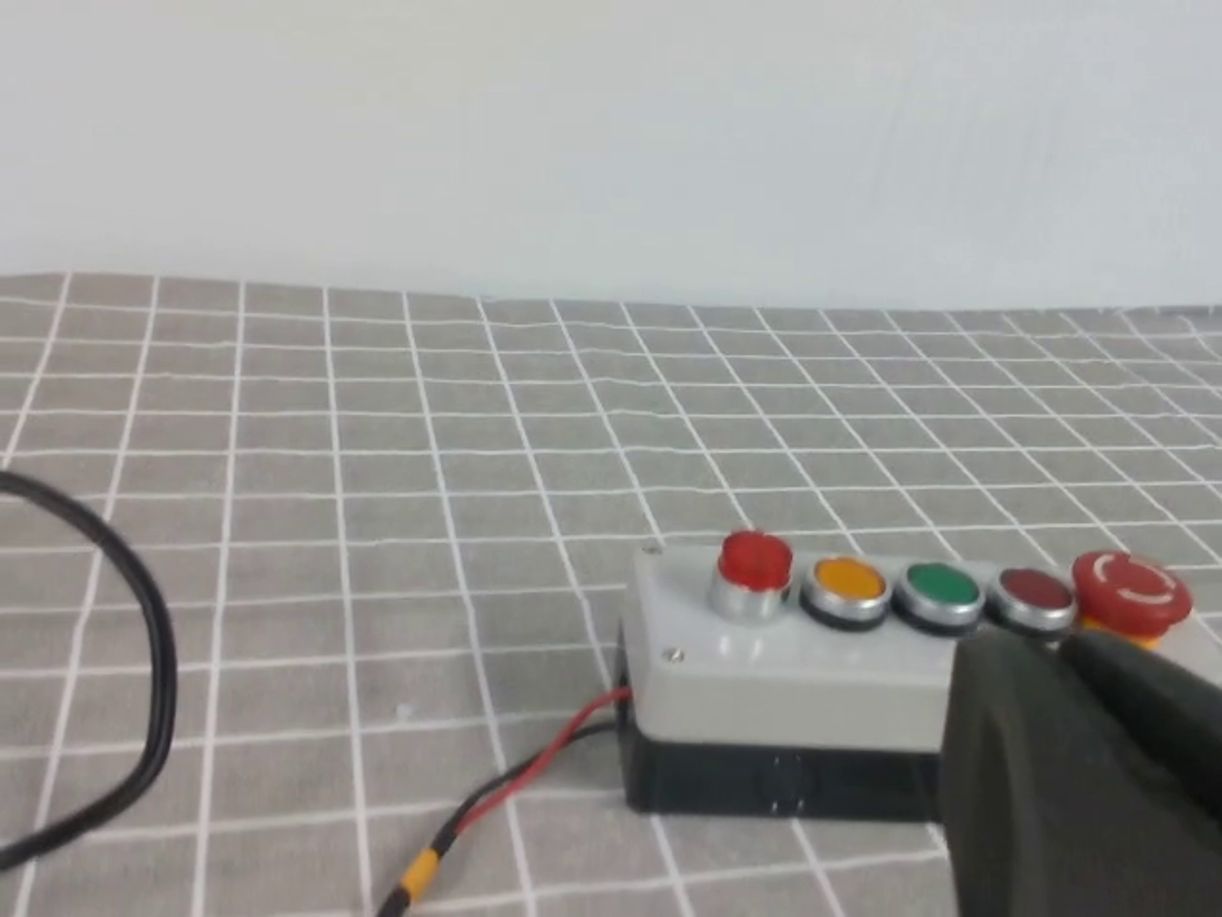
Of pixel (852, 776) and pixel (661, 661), pixel (852, 776) is lower.
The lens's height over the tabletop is 29.7 cm.
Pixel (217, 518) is 0.0 cm above the tabletop.
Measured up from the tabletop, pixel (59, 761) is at 0.0 cm.
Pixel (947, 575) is 7.9 cm above the tabletop.
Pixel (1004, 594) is 7.8 cm above the tabletop.
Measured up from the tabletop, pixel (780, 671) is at 6.5 cm.
